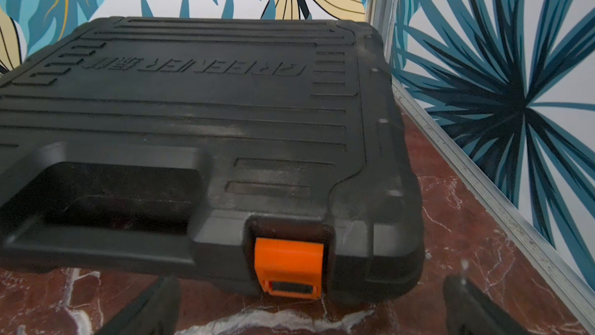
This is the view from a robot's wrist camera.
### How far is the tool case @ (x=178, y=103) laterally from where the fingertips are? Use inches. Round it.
left by 4 inches

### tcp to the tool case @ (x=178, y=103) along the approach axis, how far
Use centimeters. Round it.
14 centimeters

